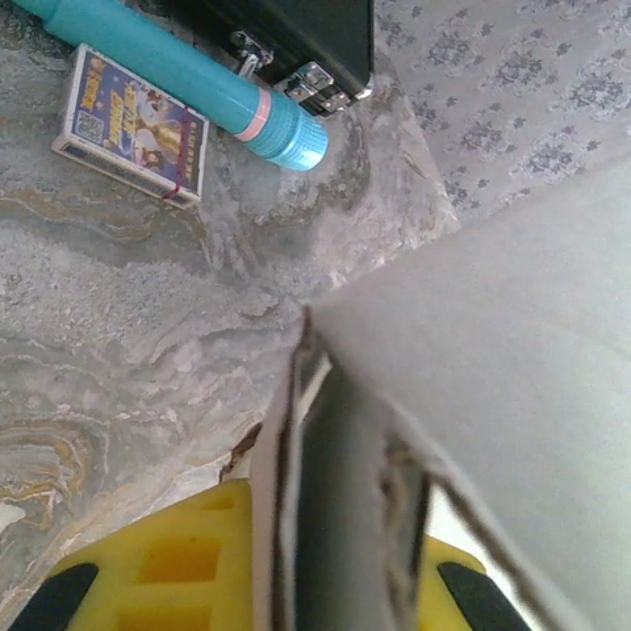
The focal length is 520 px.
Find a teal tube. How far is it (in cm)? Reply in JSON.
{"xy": [275, 128], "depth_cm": 35.0}
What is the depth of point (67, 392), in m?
0.258
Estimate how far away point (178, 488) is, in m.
0.295
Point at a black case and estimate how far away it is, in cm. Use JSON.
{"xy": [317, 42], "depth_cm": 36.1}
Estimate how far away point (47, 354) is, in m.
0.254
